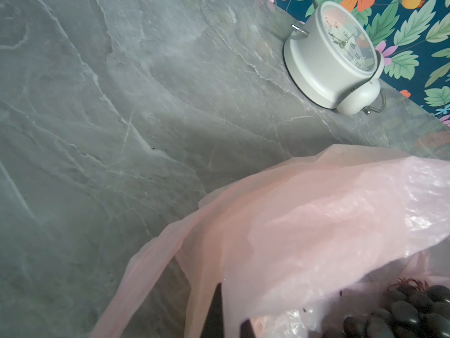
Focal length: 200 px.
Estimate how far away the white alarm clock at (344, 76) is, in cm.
23.3
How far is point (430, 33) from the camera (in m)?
0.348
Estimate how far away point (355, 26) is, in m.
0.266
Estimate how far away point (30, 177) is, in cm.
11.8
